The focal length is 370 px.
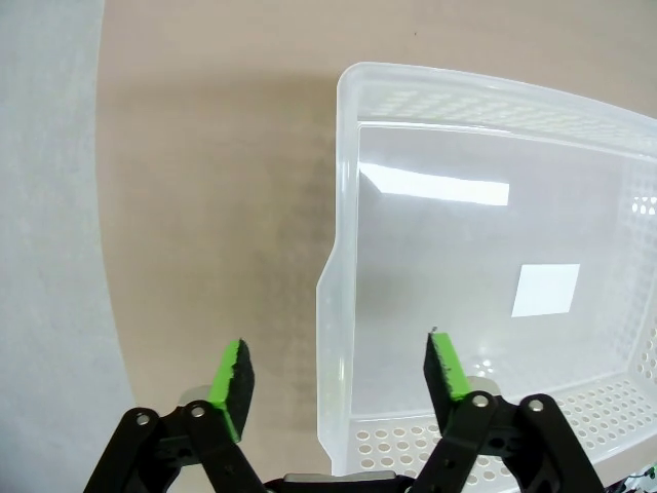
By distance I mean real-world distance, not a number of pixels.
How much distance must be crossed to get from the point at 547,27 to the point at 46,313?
366 mm

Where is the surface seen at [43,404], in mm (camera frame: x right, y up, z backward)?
(-235, -126, -224)

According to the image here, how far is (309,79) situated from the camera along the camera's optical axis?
16.9 cm

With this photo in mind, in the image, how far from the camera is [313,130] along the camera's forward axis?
0.177m

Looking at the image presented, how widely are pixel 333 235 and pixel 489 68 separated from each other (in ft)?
0.411

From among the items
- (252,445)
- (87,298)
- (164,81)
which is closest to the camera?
(164,81)

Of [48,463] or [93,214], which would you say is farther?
[48,463]

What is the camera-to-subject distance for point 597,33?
16.2cm

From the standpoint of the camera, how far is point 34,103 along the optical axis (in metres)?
0.160

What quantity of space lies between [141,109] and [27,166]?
3.57 inches

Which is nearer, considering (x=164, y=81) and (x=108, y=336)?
(x=164, y=81)

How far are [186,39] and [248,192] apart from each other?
0.290ft

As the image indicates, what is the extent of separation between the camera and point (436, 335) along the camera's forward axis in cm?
13.7

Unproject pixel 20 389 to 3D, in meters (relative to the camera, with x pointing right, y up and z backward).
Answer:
(-0.261, -0.117, -0.220)

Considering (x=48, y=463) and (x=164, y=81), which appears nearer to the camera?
(x=164, y=81)

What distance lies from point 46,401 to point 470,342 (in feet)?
1.066

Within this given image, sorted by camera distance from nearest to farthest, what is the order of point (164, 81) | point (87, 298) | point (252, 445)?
point (164, 81) < point (87, 298) < point (252, 445)

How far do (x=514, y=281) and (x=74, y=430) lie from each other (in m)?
0.351

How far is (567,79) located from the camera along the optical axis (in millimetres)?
172

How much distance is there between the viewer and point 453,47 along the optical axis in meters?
0.166

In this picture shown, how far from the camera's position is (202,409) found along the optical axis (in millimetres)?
97

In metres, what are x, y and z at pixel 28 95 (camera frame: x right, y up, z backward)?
(-0.183, 0.096, -0.158)

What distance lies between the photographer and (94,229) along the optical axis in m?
0.186
